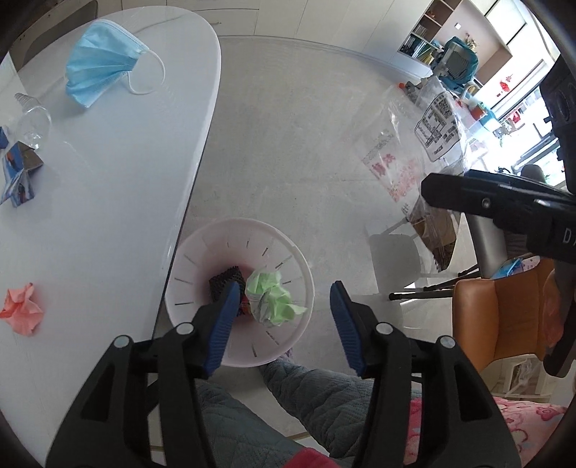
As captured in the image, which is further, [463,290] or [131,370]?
[463,290]

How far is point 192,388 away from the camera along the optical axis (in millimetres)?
51

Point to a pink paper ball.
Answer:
(21, 309)

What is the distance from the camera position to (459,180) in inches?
3.21

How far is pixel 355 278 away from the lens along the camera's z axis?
0.983 metres

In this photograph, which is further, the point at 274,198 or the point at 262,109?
the point at 262,109

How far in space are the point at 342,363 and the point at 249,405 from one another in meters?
0.445

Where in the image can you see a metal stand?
(486,244)

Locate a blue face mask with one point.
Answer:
(100, 64)

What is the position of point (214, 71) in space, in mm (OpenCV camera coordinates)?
(-77, -184, 191)

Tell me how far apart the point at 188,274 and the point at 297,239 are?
61.6 centimetres

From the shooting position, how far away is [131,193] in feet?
0.449

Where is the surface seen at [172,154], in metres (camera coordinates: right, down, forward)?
(-0.088, -0.064, 0.152)

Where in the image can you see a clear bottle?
[32,122]

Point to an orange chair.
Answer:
(504,316)

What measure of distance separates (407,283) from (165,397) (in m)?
1.246

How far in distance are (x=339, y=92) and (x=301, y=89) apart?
323 millimetres

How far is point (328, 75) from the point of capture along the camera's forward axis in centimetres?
144.2

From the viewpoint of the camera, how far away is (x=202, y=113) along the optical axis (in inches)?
6.67

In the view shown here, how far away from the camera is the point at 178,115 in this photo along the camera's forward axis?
164 millimetres

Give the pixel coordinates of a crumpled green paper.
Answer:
(273, 298)

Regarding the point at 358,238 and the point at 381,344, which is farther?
the point at 358,238

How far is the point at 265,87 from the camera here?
4.043 feet
